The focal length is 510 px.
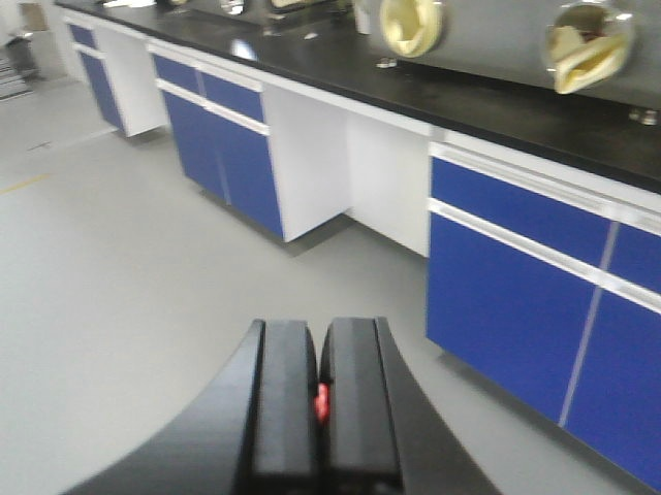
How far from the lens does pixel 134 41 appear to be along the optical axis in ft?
8.329

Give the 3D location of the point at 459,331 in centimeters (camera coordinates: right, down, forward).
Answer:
(34.4, 26.5, 125.6)

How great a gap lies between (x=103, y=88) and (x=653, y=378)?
2.640 metres

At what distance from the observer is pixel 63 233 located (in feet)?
6.982

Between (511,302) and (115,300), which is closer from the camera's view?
(511,302)

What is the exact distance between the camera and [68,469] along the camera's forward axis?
4.065 feet

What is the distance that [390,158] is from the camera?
168.7 centimetres

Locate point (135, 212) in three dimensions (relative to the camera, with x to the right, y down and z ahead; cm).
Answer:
(-79.1, -4.7, 221.1)

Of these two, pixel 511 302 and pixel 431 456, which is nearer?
pixel 431 456

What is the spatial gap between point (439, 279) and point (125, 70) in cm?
204.6

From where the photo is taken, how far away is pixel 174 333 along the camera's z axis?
5.211 feet

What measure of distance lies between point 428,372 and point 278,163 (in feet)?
2.533

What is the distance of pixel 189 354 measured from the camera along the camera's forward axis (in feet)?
4.958

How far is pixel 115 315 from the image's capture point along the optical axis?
168.3 cm

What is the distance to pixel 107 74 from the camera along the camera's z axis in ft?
8.293

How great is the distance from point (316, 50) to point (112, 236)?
3.882 ft

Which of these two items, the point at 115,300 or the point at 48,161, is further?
the point at 48,161

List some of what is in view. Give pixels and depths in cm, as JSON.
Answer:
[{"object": "red spoon", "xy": [321, 402], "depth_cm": 9.1}]
